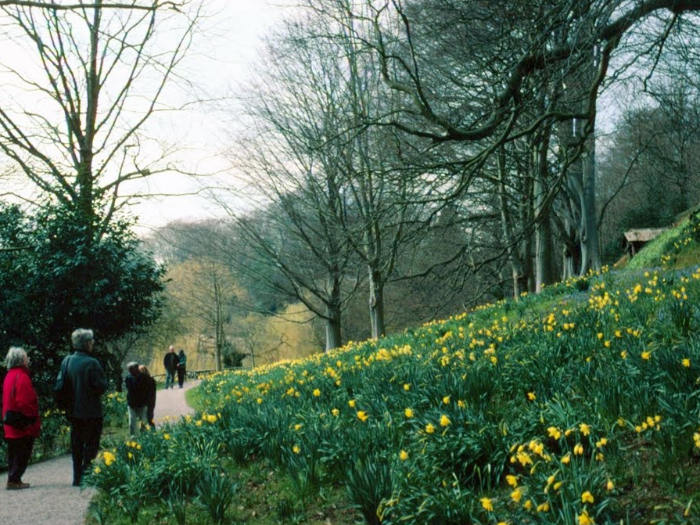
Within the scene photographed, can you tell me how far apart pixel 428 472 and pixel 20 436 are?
17.8 feet

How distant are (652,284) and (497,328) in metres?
1.98

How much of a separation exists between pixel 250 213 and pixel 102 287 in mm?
7620

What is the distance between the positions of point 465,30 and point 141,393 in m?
8.13

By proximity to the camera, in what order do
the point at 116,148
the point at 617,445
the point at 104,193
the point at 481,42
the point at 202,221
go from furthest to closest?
the point at 202,221
the point at 116,148
the point at 104,193
the point at 481,42
the point at 617,445

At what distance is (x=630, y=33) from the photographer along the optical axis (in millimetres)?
8461

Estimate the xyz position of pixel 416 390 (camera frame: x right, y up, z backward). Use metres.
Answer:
(0.57, -1.09, -5.29)

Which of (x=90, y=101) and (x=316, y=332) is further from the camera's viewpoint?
(x=316, y=332)

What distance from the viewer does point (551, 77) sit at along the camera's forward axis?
8156mm

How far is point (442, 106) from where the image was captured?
13673mm

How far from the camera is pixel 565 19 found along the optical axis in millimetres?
7276

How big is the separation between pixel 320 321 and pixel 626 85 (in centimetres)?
2741

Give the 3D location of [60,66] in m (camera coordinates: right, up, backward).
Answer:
(-8.18, 5.52, -17.47)

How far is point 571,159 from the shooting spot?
27.1 feet

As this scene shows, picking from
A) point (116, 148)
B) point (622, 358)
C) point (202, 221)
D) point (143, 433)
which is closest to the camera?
point (622, 358)

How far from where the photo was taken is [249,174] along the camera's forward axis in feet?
63.4

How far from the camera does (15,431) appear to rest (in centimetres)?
705

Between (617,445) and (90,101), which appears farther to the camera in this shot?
(90,101)

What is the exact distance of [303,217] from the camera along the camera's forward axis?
19.6m

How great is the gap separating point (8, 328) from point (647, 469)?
11.6 m

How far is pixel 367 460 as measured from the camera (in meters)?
3.76

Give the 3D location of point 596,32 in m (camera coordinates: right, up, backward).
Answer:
(2.74, 2.55, -6.91)

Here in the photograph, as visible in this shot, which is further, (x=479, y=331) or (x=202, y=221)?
(x=202, y=221)
